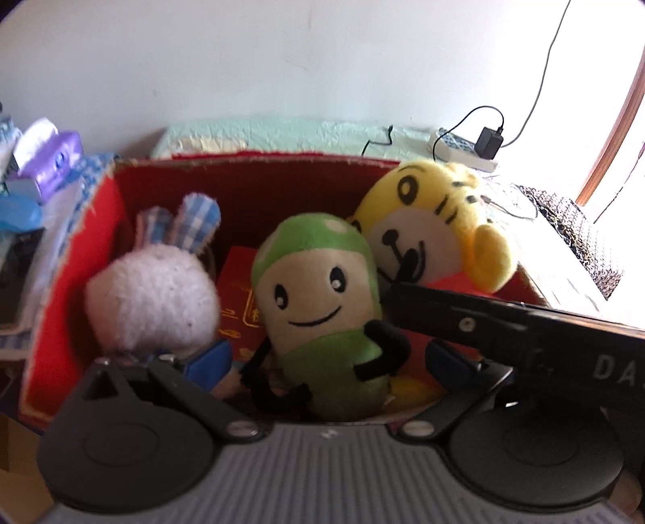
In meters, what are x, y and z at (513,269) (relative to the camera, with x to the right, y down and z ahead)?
(0.110, 0.001, 0.159)

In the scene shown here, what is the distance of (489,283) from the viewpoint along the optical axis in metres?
0.163

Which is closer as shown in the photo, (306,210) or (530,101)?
(306,210)

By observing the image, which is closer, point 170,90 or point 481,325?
point 481,325

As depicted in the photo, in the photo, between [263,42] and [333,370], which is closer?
[333,370]

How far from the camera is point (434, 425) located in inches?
2.38

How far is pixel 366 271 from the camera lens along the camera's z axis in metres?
0.168

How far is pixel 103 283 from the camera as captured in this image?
11.7cm

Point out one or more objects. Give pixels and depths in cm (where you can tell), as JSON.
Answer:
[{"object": "red cardboard box", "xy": [73, 282]}, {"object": "fuzzy white rabbit", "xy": [153, 298], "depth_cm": 12.3}, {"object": "smooth green bean-shaped doll", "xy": [319, 306], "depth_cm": 15.0}, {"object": "yellow striped tiger", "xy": [435, 226], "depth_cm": 17.3}, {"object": "red packet", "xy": [242, 306], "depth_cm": 21.3}]

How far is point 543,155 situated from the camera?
84.2 cm

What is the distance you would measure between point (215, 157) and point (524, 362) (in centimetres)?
21.5

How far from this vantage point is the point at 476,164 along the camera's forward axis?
57.7 centimetres

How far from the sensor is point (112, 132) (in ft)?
1.469

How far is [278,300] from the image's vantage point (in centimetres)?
15.7

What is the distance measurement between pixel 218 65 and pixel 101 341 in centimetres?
53.4

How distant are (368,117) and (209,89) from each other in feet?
1.145

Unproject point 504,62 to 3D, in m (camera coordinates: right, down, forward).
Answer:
(0.443, -0.530, 0.545)
